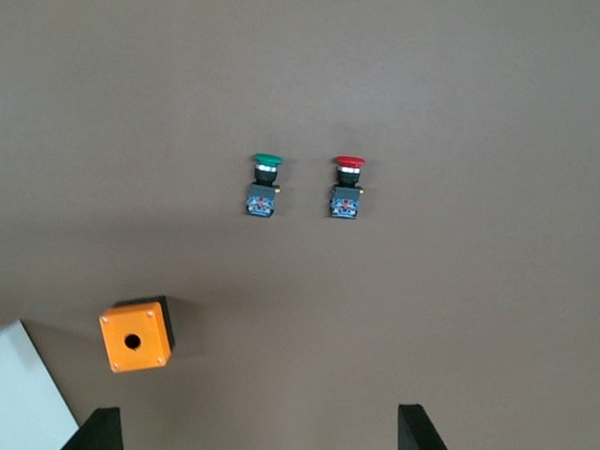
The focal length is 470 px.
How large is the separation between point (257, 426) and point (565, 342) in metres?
0.47

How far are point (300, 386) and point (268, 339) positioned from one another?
0.09 m

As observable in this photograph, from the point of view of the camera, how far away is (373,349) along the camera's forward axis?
2.216 feet

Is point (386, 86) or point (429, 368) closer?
point (386, 86)

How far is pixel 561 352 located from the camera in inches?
26.96

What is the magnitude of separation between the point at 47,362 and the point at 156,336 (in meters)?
0.20

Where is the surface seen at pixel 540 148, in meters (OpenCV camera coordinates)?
(0.320, -0.102, 0.633)

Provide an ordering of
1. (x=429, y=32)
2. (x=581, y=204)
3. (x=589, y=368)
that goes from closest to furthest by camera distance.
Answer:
(x=429, y=32), (x=581, y=204), (x=589, y=368)

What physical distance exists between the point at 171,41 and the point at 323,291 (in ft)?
1.26

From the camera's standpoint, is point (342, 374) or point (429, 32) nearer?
point (429, 32)

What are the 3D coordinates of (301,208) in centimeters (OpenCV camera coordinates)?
(0.1, -2.2, 63.8)

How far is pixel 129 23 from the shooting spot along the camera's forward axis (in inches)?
23.30

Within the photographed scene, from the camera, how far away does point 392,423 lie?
27.43 inches

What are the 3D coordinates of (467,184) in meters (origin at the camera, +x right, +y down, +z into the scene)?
(0.226, -0.054, 0.639)

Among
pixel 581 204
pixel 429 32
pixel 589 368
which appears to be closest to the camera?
pixel 429 32

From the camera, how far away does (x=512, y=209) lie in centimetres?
64.6

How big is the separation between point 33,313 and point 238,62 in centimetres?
45.1

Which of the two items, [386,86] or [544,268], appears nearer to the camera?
[386,86]

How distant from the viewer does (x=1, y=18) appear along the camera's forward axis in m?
0.59

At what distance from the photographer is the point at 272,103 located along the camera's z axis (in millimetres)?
614

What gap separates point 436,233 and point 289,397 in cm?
32.0

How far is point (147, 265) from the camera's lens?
0.65 m

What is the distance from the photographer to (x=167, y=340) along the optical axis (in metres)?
0.64
